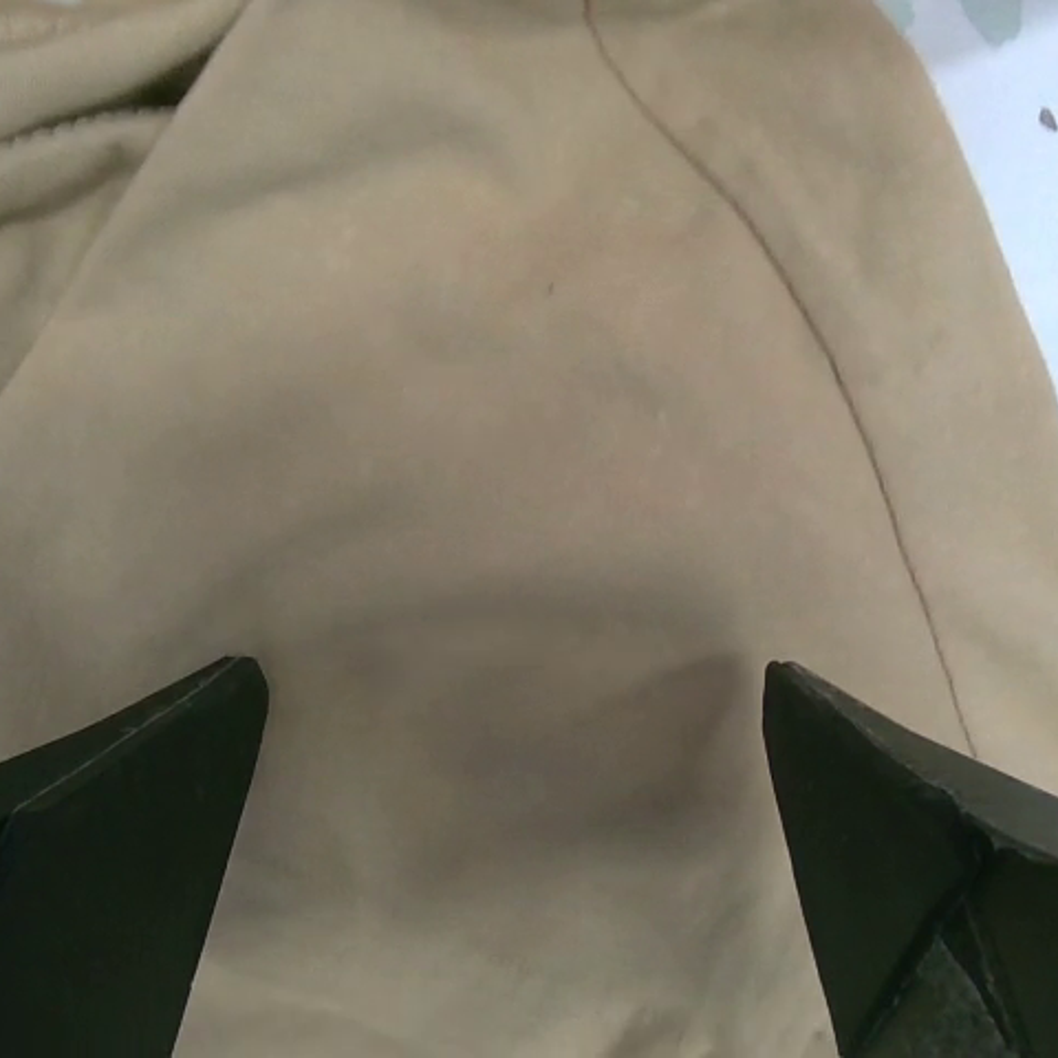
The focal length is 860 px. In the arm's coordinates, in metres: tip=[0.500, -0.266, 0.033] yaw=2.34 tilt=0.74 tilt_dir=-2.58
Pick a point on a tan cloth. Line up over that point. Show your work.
Tan cloth: pixel (516, 369)
Going straight down, the gripper lands at: (502, 659)
Offset right in the image ~ 0.004 m
Offset up in the image ~ 0.053 m
Image right, in the arm's axes = (cos(yaw), sin(yaw)) = (cos(2.34), sin(2.34)) = (-0.696, 0.718)
Image up, in the arm's axes = (-sin(yaw), cos(yaw)) = (-0.718, -0.696)
Move = offset right * image right + offset up * image up = 0.004 * (-0.696, 0.718) + 0.053 * (-0.718, -0.696) = (-0.041, -0.034) m
Target = tip + move = (0.500, -0.266) + (-0.041, -0.034) = (0.459, -0.300) m
Distance to move = sqrt((-0.041)**2 + (-0.034)**2) = 0.053 m
Already lined up (within 0.02 m)? 0.053 >= 0.02, so no
